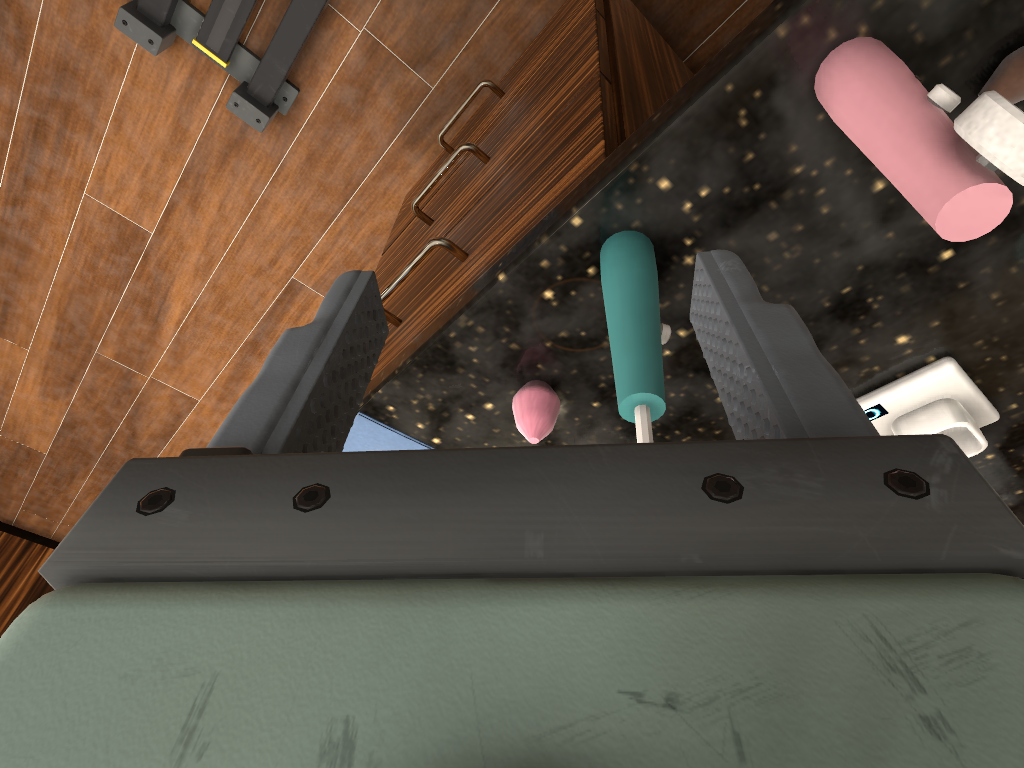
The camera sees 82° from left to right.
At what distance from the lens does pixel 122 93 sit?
111.6 centimetres

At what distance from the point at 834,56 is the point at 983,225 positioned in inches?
5.35

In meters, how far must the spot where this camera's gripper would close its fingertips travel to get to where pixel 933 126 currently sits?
0.193

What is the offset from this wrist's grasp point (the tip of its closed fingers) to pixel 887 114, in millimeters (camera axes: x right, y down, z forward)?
(155, -91, 92)

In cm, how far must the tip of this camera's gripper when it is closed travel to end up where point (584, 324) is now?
29.2

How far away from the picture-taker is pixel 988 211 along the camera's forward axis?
215 mm

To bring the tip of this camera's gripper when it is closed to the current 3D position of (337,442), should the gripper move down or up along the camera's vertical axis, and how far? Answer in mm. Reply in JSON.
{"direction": "down", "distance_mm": 37}

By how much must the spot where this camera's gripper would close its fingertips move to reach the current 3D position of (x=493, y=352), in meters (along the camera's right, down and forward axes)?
(-0.021, -0.001, 0.316)

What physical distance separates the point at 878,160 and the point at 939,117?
0.081 feet

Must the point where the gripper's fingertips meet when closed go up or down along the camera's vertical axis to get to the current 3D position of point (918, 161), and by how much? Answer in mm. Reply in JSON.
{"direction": "up", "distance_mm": 62}

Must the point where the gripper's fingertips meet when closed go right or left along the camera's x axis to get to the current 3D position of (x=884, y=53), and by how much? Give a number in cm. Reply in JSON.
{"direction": "right", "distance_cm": 17.1}

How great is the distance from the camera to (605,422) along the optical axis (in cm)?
52.9

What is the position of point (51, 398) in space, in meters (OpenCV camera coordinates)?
(-1.404, 0.044, 1.809)

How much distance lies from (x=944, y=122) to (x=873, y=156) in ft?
0.091

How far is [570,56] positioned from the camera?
0.680 metres

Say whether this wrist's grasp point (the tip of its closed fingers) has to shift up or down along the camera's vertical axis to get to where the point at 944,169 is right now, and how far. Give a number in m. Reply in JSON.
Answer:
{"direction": "up", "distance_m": 0.055}

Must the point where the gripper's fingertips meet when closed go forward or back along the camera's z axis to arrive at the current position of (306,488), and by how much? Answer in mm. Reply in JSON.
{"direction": "back", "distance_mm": 86}

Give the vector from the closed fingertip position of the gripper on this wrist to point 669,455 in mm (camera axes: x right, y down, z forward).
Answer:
(14, 34, -86)

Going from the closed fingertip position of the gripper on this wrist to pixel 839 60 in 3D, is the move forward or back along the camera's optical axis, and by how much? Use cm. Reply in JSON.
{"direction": "forward", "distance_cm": 13.4}

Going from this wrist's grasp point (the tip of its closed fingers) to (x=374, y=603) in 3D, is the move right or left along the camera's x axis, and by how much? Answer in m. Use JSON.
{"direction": "left", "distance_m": 0.020}
